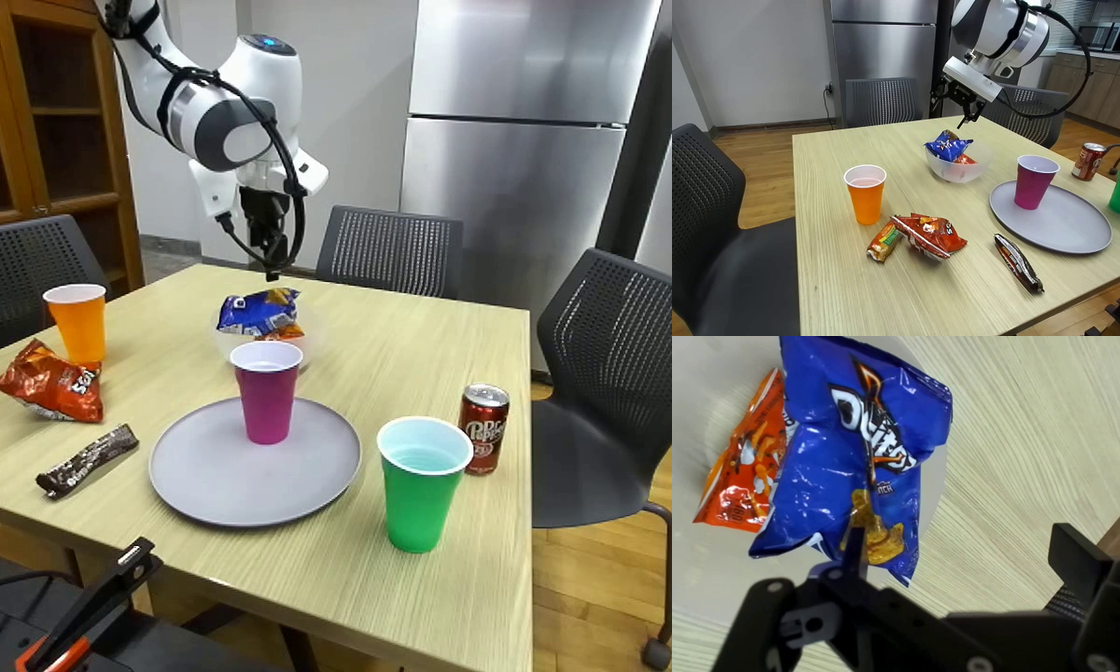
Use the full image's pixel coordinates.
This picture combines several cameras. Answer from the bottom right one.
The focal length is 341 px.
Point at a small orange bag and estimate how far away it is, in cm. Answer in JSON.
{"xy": [743, 480], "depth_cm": 23.0}
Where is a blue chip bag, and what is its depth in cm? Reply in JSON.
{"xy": [817, 475], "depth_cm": 18.9}
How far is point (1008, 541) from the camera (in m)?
0.451
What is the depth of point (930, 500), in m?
0.260
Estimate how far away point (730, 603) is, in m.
0.224
